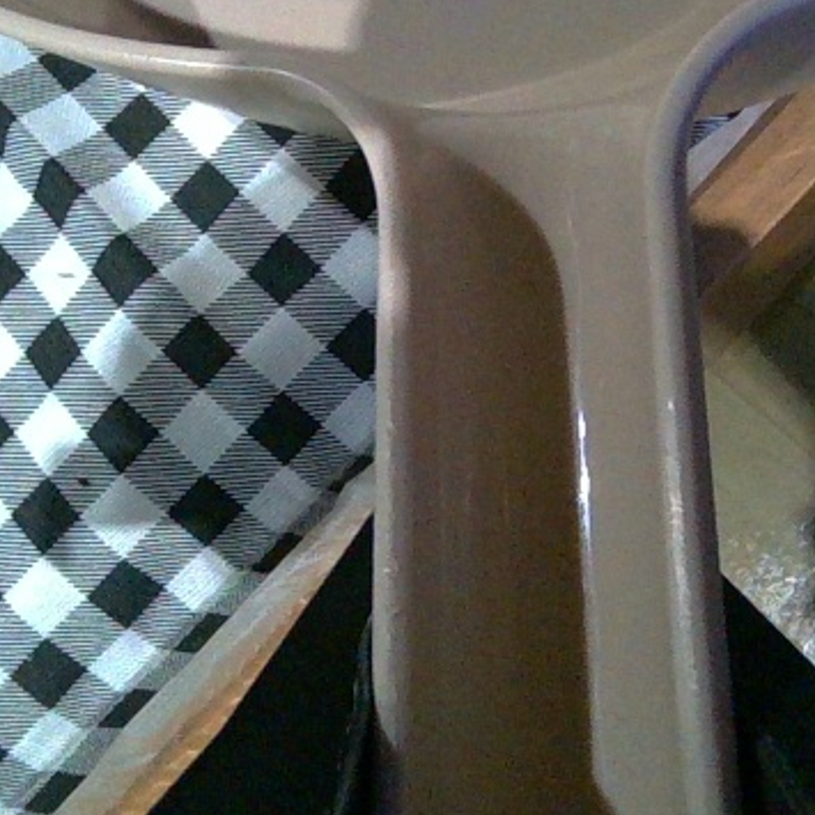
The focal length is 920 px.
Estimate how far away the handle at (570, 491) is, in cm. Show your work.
True span: about 2.7 cm
Edge pixels: (380, 493), (706, 490)
Span in pixels = sqrt((706 - 380)^2 + (493 - 490)^2) = 326 px
Distance from the camera = focal length * true span / span in pixels = 920 * 2.7 / 326 = 7.6 cm
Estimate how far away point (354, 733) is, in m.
0.069
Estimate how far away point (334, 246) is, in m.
0.162
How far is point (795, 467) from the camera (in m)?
0.610
